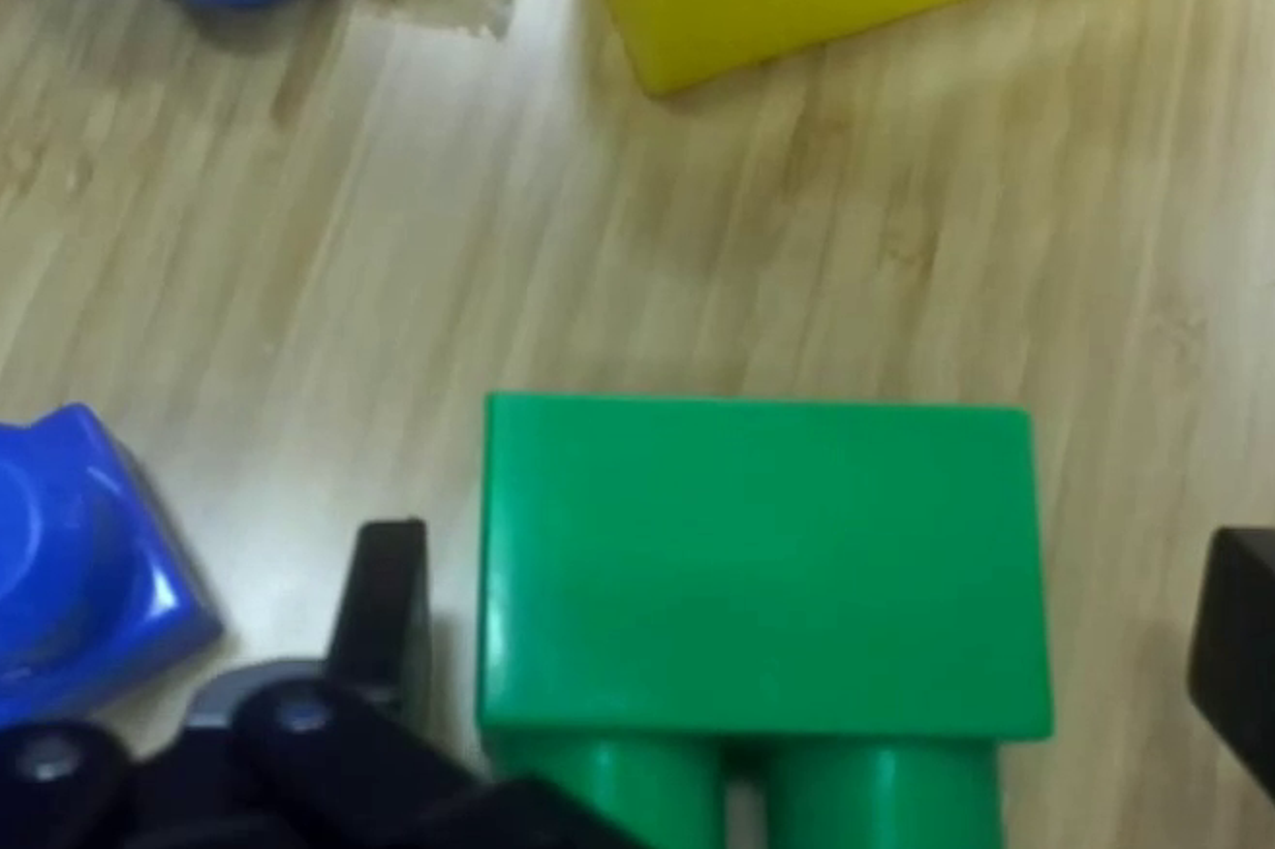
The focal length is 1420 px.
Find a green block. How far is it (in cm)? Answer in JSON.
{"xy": [760, 563], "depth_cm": 15.4}
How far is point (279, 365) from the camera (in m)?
0.20
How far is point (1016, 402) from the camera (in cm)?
19.8
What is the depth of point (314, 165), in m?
0.21
